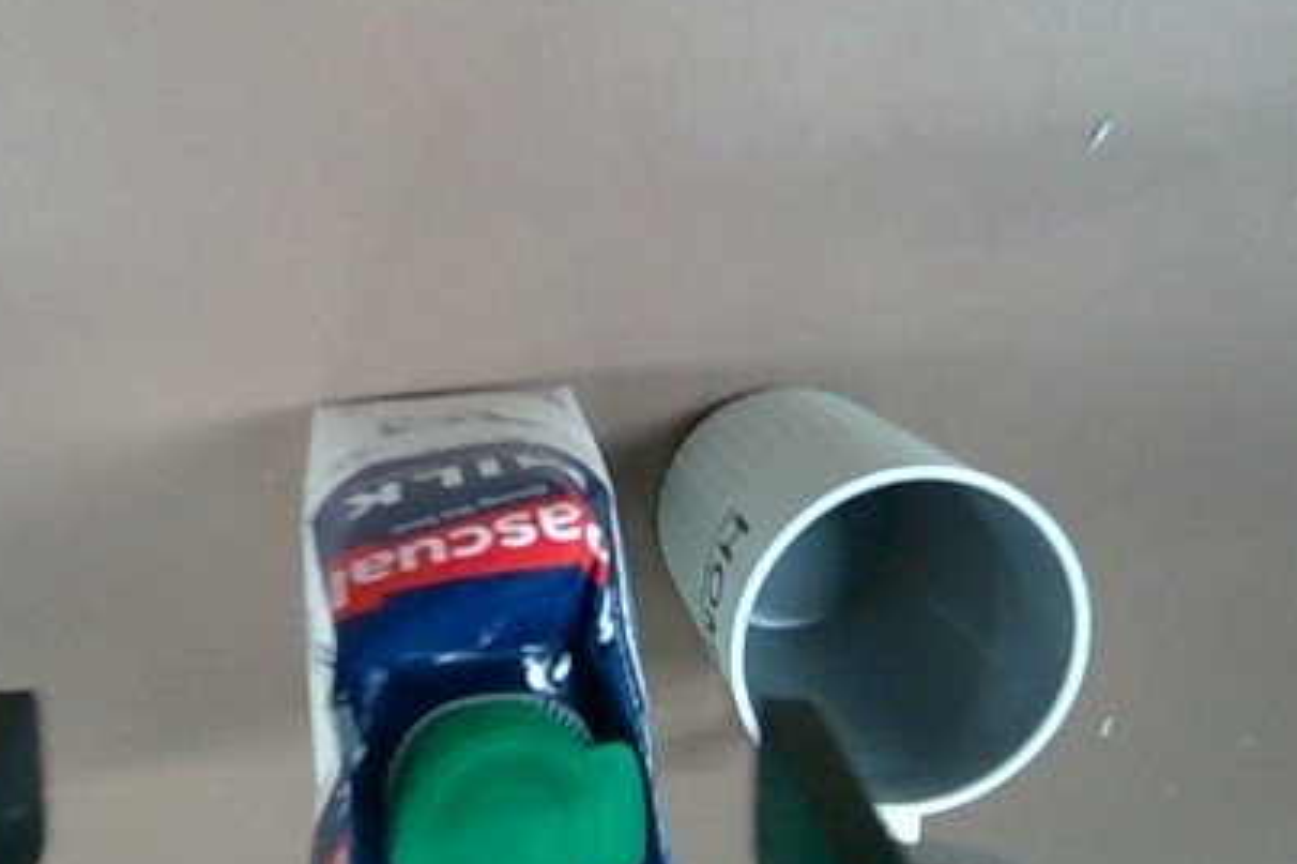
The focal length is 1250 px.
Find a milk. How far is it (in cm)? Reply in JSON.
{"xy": [460, 627], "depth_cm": 20.8}
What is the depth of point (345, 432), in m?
0.311
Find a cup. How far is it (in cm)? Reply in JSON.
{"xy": [900, 615], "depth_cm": 33.7}
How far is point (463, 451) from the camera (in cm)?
26.0
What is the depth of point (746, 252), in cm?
35.5
